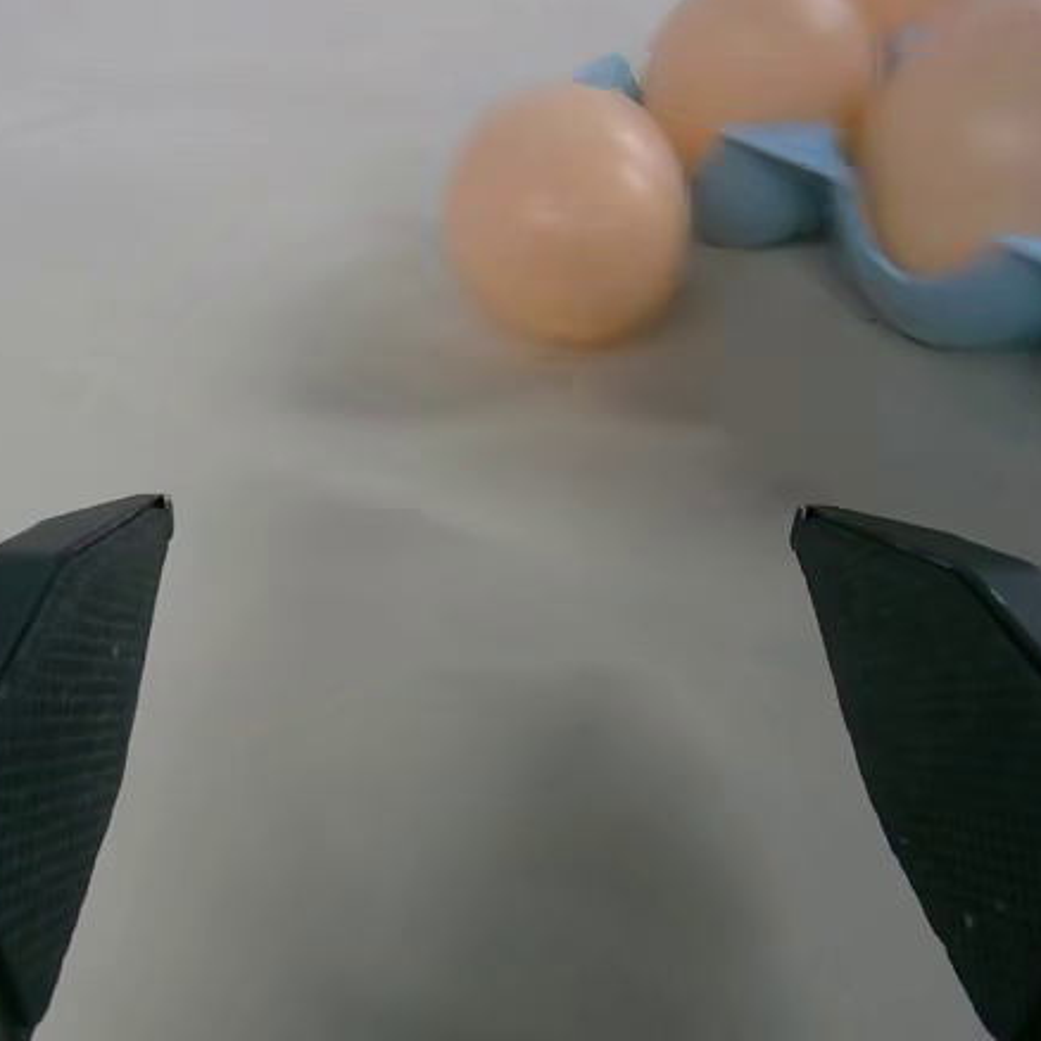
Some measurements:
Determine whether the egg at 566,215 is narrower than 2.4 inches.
yes
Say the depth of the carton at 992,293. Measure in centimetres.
It's 13.5 centimetres away.
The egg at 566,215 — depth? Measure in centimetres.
It's about 13.9 centimetres away.
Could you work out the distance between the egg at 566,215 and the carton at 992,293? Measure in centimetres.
The distance is about 6.3 centimetres.
